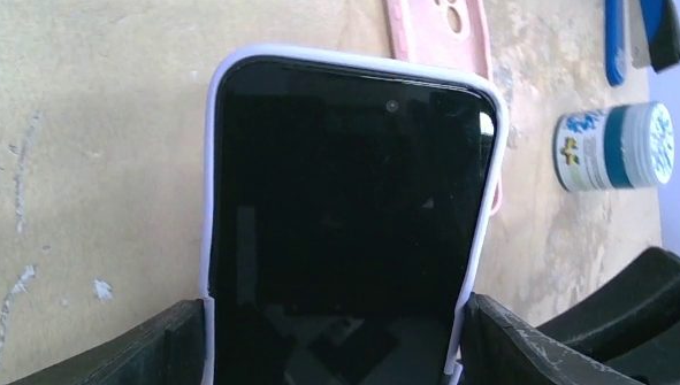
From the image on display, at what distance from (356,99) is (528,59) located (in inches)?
11.50

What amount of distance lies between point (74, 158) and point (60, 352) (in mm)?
59

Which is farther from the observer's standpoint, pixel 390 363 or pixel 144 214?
pixel 144 214

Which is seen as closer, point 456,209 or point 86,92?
point 456,209

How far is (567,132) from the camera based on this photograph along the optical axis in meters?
0.379

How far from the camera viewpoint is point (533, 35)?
0.369 metres

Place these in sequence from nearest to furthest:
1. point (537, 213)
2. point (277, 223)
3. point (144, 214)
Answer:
point (277, 223)
point (144, 214)
point (537, 213)

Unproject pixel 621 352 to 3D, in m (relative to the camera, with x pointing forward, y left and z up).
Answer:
(0.161, -0.097, -0.055)

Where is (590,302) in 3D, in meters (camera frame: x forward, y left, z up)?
(0.173, -0.092, -0.040)

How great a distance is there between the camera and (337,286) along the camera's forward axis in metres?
0.132

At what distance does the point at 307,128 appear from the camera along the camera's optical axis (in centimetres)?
11.8

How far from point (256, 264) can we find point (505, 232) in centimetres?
24.3

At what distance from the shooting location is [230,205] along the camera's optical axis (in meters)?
0.121

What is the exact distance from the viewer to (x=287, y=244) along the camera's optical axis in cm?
12.6

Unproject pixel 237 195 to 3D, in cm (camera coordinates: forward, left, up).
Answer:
(12.1, 2.5, -0.1)

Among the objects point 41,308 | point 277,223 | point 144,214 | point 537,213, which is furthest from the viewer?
point 537,213

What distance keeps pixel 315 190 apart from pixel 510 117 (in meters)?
0.256

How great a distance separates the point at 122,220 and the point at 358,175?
0.285 ft

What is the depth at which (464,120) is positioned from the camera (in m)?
0.122

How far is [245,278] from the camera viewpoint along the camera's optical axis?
0.129m

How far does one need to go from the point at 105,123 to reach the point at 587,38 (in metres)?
0.427

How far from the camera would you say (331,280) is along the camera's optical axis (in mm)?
131
